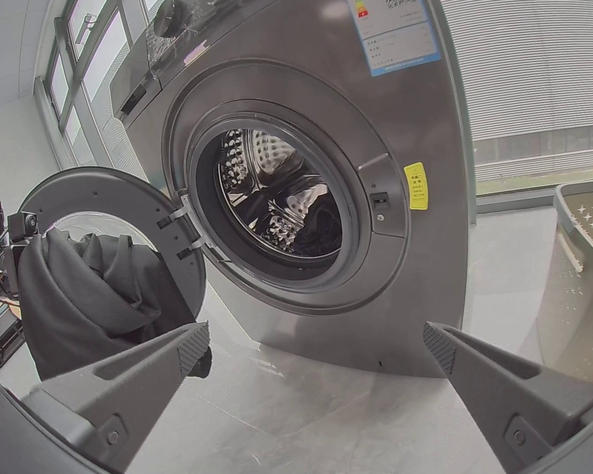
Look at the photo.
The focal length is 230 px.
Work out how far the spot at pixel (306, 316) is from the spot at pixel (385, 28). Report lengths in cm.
around 49.0 cm
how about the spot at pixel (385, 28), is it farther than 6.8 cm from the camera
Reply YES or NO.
YES
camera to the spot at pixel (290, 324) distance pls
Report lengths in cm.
around 53.5 cm
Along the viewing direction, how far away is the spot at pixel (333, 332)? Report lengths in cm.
around 47.3 cm
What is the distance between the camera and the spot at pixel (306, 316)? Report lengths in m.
around 0.480 m
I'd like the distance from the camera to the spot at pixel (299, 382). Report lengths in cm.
around 57.1 cm
